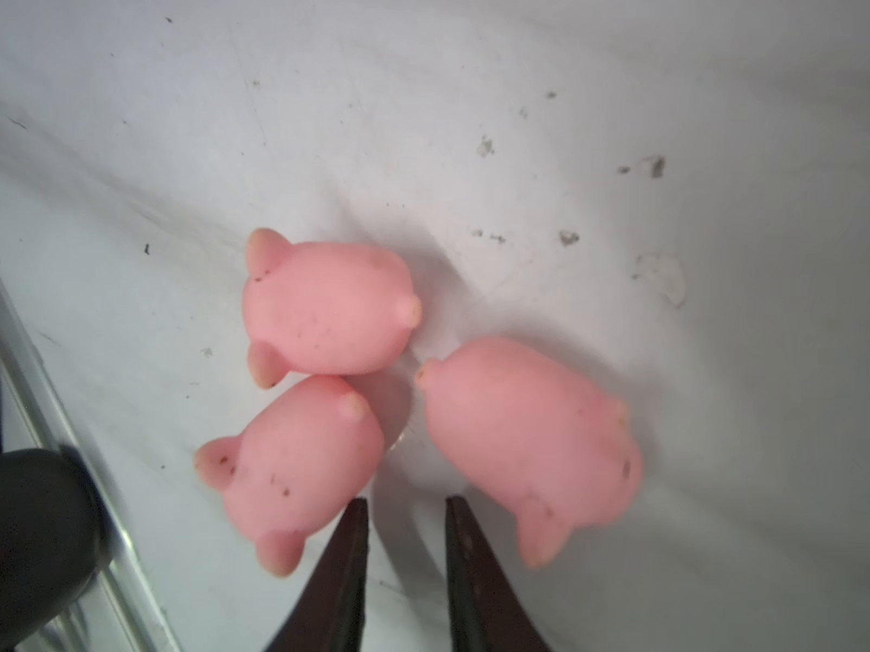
Am I to the right of the pink pig at (288, 471), meaning I should slide left?
Yes

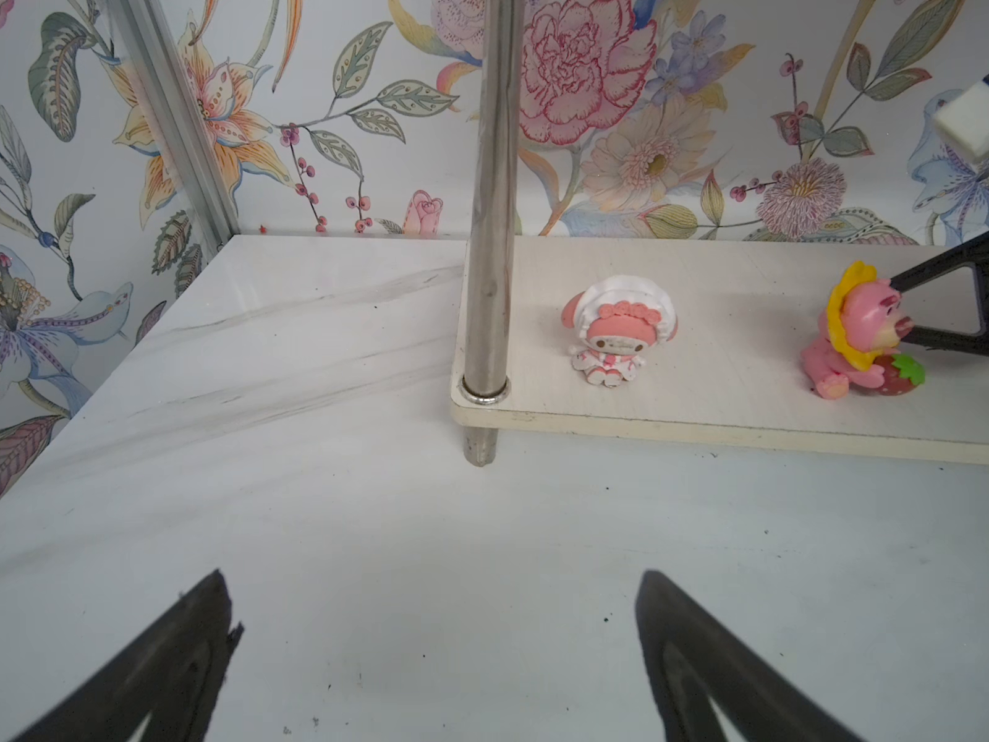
Am I to the right of the whitish round-headed figurine, meaning I should slide left?
No

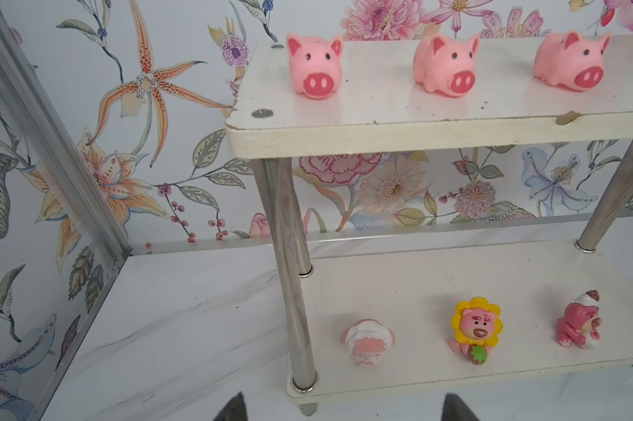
Am I to the right of the pink pig at (570, 56), meaning I should slide left?
No

